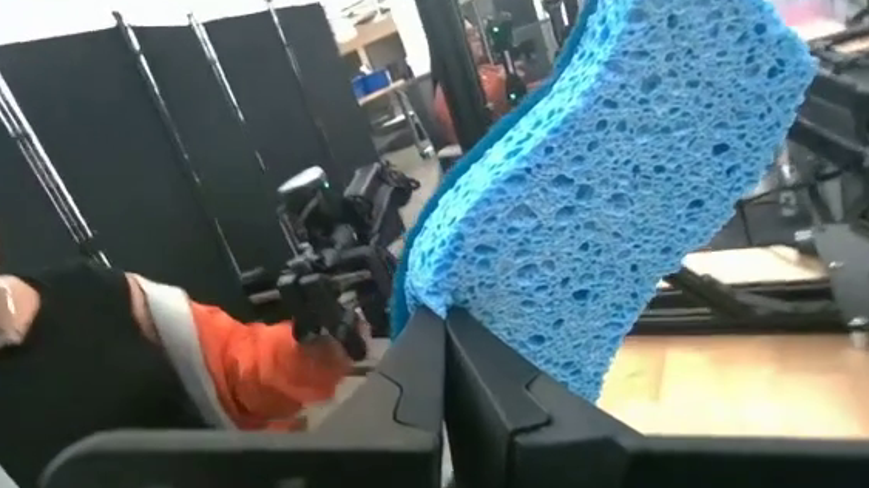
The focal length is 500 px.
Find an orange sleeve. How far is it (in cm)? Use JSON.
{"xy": [275, 376], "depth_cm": 65.3}
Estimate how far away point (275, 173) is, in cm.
254.5
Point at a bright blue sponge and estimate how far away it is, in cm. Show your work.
Position in the image: (570, 215)
Endpoints: (519, 113), (698, 246)
Apparent span = sqrt((698 - 519)**2 + (246 - 113)**2) = 223 px
Actual span ~ 5.1 cm
Distance from the camera = focal length * actual span / apparent span = 500 * 5.1 / 223 = 11.4 cm
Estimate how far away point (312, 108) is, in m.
2.84
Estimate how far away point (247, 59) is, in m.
2.52
